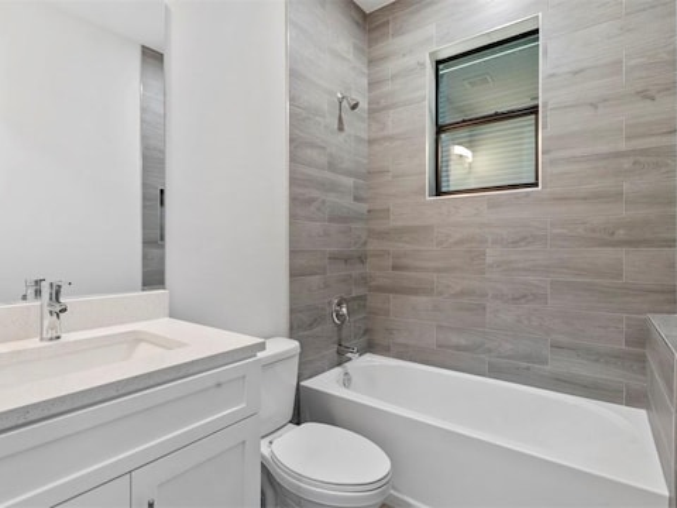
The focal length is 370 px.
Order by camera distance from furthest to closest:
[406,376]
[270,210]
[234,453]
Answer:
[406,376], [270,210], [234,453]

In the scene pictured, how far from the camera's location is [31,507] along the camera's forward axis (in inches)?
27.1

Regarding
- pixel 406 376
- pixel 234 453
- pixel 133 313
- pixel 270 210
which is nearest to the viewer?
pixel 234 453

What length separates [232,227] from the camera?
1791 millimetres

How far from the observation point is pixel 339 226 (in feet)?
7.90

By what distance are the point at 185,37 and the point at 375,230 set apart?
159 centimetres

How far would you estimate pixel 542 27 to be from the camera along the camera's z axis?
206 centimetres

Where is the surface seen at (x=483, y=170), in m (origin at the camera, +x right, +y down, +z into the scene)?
(0.91, -0.53, 2.40)

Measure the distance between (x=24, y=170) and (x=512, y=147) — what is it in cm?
239

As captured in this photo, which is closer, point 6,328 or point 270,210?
point 6,328

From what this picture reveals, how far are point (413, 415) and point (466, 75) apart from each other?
211 cm

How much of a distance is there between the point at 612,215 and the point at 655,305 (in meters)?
0.46

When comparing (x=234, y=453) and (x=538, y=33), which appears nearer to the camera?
(x=234, y=453)

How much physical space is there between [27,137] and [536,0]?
2.49 m

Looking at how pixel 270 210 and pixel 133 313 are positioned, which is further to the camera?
pixel 270 210

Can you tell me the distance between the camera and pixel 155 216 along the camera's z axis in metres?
1.55

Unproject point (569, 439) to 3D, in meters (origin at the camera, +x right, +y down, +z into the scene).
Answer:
(1.13, 0.91, 1.87)

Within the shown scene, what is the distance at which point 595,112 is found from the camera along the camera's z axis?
1924mm

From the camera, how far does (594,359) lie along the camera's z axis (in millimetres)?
1941

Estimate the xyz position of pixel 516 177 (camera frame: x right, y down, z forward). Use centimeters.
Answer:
(107, -46, 227)

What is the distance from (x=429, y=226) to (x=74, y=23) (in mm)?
2001

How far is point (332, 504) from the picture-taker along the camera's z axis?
1.31 meters

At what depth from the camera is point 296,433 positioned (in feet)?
5.51
